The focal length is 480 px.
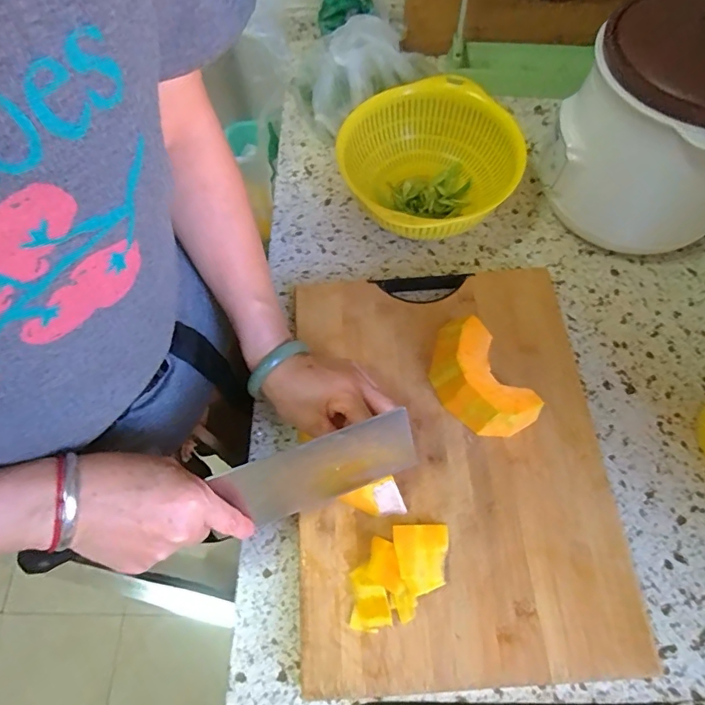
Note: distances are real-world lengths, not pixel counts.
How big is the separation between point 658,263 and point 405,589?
47.8 centimetres

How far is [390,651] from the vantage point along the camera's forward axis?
0.398 metres

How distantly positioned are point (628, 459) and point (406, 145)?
0.458m

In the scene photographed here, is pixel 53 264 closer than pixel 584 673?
Yes

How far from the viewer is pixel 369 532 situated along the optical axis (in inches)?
17.19

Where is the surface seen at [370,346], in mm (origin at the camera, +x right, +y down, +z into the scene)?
(19, -7, 515)

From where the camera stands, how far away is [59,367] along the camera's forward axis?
0.879 ft

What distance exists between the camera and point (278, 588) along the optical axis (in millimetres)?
443

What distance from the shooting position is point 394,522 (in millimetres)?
436

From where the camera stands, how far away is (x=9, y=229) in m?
0.201

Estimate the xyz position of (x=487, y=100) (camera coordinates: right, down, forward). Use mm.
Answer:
(162, -302, 572)

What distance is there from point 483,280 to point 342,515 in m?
0.304

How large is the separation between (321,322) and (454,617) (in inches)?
12.36

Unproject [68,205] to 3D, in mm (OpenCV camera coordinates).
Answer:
(-127, -66, 212)

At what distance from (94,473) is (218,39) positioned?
0.286 m

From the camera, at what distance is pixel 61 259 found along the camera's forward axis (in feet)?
0.744

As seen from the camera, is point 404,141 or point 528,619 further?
point 404,141

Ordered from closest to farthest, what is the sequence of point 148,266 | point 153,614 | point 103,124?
point 103,124, point 148,266, point 153,614

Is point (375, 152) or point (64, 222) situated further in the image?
point (375, 152)

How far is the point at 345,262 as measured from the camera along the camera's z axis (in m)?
0.590

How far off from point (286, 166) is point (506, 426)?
45.6 cm

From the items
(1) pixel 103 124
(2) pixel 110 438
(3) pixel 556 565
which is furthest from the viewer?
(3) pixel 556 565

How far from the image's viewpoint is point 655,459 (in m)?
0.479
